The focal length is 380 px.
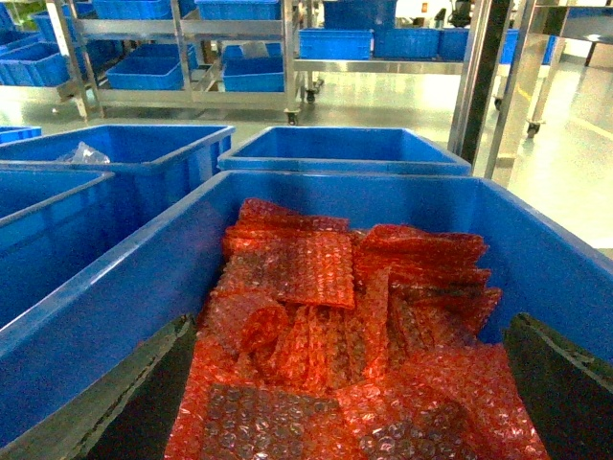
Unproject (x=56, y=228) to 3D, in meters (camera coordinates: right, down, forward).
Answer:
(-0.275, -0.010, 0.411)

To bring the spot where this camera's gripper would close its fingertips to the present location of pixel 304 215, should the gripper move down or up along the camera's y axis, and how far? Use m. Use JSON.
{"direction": "up", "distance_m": 0.054}

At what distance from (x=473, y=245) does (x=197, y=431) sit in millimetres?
335

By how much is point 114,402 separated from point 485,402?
22.4 cm

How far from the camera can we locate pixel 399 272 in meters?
0.403

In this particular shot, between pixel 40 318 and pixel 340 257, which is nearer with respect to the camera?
pixel 40 318

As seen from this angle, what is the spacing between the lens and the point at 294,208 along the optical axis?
0.520m

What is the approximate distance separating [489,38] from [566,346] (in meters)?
0.748

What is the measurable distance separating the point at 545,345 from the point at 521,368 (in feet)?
0.035

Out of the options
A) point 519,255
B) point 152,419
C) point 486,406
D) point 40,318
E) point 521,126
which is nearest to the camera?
point 152,419

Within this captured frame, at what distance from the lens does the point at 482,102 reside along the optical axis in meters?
0.737

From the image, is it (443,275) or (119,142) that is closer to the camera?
(443,275)

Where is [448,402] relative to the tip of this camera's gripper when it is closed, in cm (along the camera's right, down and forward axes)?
(7.4, 7.7, 13.3)

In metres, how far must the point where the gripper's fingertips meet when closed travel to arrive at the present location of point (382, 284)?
0.276

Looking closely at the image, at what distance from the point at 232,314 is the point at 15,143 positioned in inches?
25.85

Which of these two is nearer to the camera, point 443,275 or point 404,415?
point 404,415

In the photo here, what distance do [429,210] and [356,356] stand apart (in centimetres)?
28.1

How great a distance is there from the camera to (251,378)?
10.39 inches

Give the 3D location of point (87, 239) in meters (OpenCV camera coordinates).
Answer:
(-0.271, 0.001, 0.461)

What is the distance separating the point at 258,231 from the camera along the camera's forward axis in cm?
45.8

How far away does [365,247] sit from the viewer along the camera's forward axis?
1.446 ft

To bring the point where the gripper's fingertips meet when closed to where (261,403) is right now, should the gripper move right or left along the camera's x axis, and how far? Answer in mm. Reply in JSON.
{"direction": "left", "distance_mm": 40}

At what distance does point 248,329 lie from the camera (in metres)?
0.309

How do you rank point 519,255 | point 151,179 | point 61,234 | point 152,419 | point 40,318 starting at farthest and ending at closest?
point 151,179, point 61,234, point 519,255, point 40,318, point 152,419

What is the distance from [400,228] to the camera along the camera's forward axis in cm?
42.9

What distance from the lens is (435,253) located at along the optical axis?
42.8cm

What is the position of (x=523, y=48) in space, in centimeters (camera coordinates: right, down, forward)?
(36.8, -33.2, 66.9)
